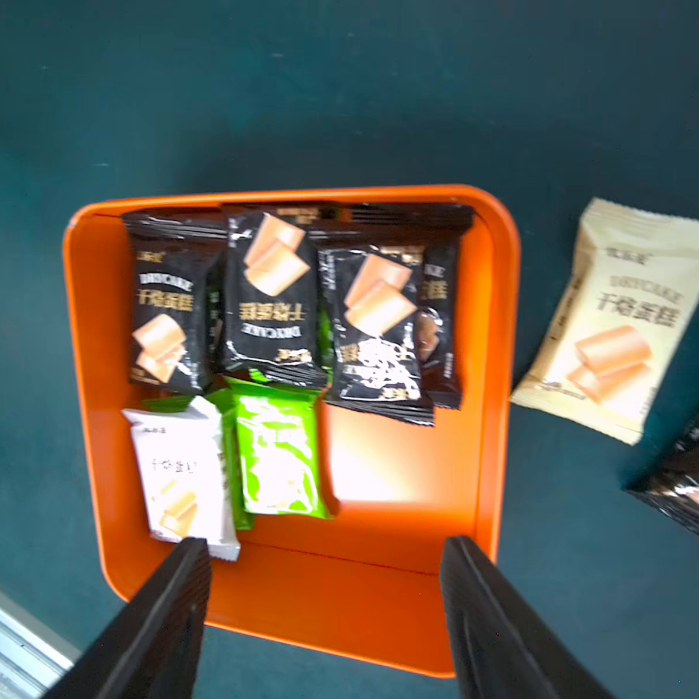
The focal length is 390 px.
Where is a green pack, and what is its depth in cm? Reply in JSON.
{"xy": [276, 459], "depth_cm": 21.1}
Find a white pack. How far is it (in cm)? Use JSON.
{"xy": [179, 470], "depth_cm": 20.6}
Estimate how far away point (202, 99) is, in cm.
21.2
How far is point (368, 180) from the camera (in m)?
0.197
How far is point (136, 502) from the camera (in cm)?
21.5
